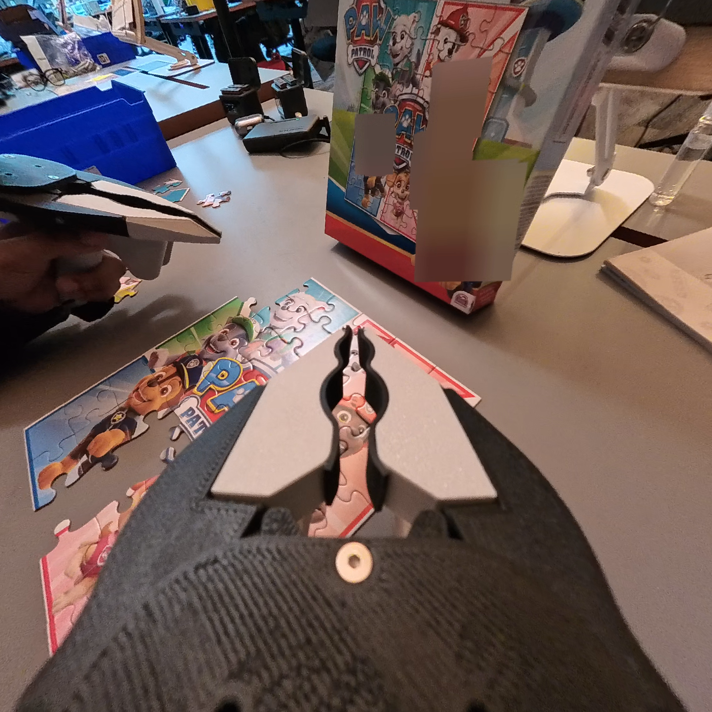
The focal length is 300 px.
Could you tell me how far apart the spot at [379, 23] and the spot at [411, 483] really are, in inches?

11.0 inches.

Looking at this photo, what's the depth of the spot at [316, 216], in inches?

14.4 inches.

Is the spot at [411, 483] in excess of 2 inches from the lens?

Yes.

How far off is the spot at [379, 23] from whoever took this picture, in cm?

19.6 centimeters.

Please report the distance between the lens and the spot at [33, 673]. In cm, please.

14.7 centimeters.

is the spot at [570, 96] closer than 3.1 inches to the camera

No.

